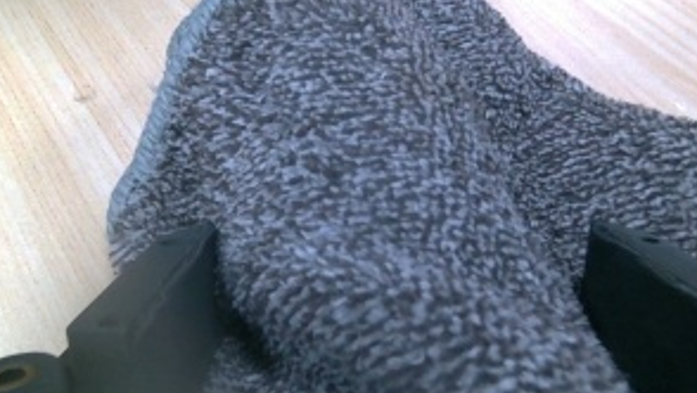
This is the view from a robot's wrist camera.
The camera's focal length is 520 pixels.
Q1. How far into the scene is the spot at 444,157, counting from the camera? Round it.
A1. 9 cm

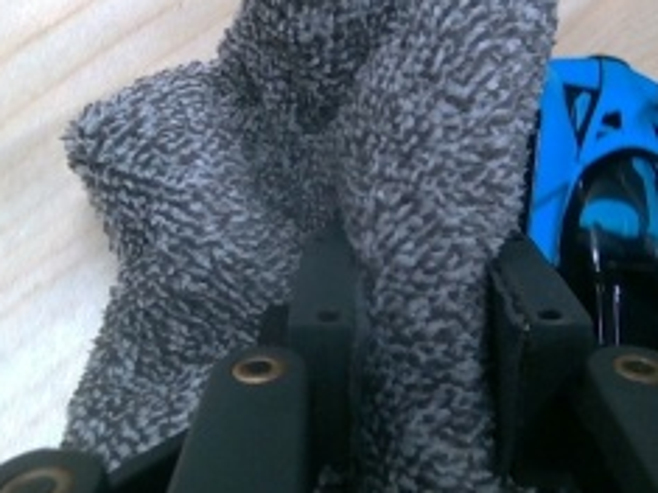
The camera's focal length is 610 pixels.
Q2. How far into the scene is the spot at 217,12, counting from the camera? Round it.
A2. 14 cm

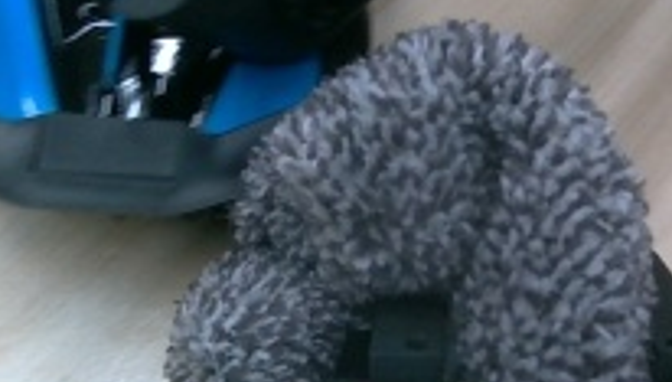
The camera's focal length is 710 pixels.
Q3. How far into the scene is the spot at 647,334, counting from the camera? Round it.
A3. 7 cm

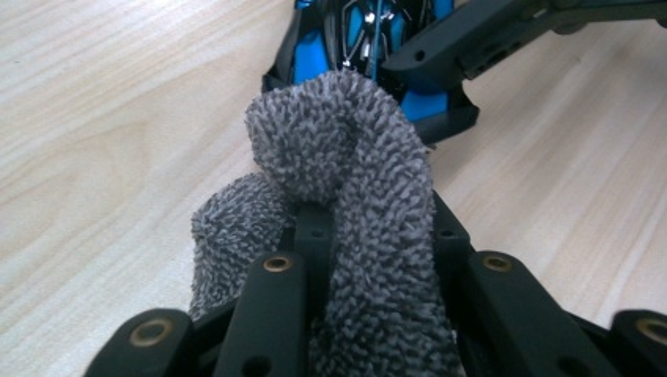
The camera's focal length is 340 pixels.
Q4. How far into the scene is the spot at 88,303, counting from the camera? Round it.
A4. 11 cm

